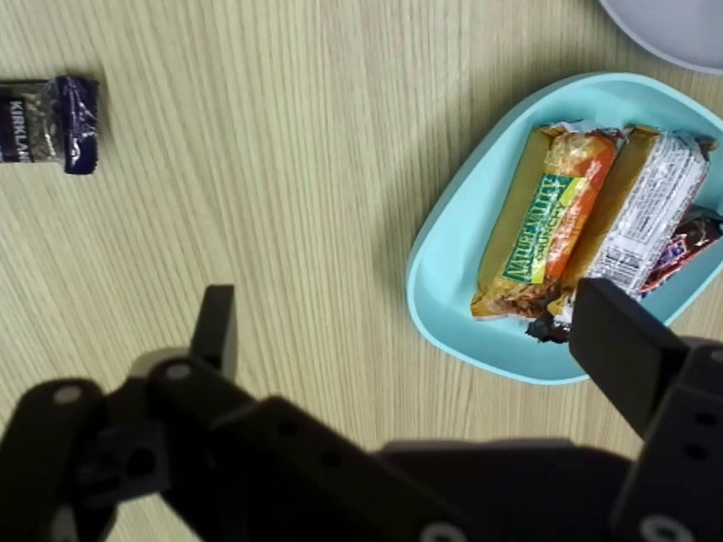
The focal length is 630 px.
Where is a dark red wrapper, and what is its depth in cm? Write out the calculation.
Location: (690, 240)
Edge pixels: (652, 291), (715, 212)
Size in the image = √((715 − 652)² + (291 − 212)²) = 101 px
Actual size ≈ 5.7 cm
Distance from the camera = focal length × actual size ÷ size in the image = 630 × 5.7 ÷ 101 = 35.6 cm
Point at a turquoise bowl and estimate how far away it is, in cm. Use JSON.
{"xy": [448, 261], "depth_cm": 37.4}
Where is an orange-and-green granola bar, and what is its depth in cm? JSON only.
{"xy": [543, 226], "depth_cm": 33.8}
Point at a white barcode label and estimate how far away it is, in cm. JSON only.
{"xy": [641, 210], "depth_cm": 33.8}
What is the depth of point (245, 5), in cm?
28.7
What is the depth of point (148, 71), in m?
0.295
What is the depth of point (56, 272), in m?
0.341
